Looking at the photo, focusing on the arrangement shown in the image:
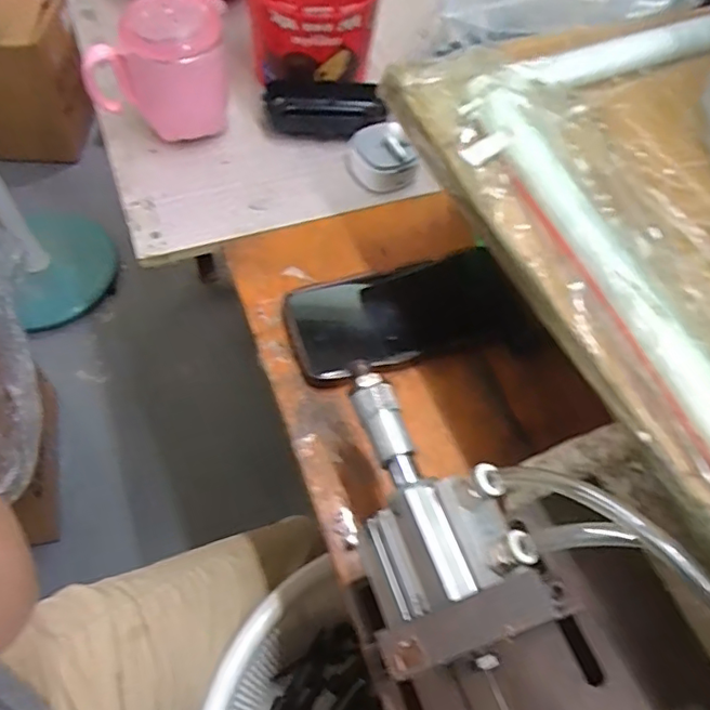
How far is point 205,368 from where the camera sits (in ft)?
4.291

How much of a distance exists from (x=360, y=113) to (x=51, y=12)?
1155 millimetres

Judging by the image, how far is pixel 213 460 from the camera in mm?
1226

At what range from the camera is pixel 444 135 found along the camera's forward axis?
34.6cm

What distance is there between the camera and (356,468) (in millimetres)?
379

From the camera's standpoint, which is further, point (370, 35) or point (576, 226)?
point (370, 35)

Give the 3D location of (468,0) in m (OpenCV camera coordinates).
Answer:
(0.080, -0.251, 0.441)

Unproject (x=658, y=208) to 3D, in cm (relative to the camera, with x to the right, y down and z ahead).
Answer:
(15.7, -7.6, 32.1)

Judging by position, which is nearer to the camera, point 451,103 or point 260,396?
point 451,103

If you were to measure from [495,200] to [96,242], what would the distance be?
1.259 meters

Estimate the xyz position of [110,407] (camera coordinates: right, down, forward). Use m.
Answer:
(-0.496, 0.107, 1.217)

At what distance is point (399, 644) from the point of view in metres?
0.241

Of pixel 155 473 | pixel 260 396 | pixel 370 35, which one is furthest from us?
pixel 260 396

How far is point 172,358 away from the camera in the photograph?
4.249 ft

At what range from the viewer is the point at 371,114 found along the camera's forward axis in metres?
0.534

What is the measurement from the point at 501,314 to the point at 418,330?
0.197ft

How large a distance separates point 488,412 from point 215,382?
0.976 m

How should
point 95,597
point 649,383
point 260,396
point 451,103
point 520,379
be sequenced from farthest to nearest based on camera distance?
point 260,396, point 95,597, point 520,379, point 451,103, point 649,383

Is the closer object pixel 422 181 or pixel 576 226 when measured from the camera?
pixel 576 226

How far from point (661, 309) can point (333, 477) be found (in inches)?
8.13

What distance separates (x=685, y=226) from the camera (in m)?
0.315

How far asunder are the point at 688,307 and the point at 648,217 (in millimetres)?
58

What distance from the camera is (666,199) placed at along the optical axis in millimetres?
327
